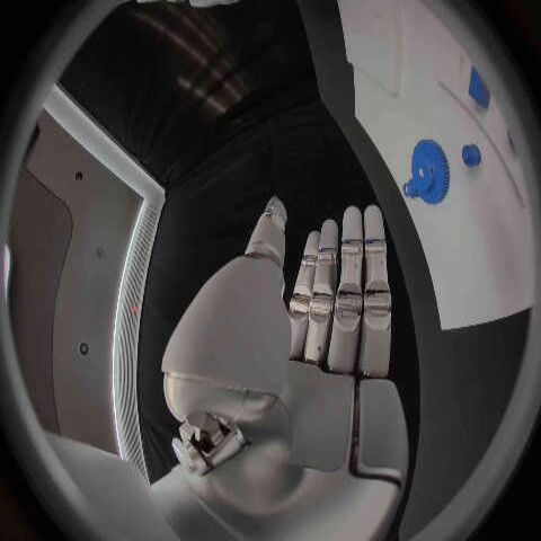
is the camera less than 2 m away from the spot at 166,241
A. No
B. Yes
B
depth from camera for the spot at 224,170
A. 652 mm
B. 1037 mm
B
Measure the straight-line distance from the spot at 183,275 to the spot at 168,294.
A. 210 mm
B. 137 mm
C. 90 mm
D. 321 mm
A
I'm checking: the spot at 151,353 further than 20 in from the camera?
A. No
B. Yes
B
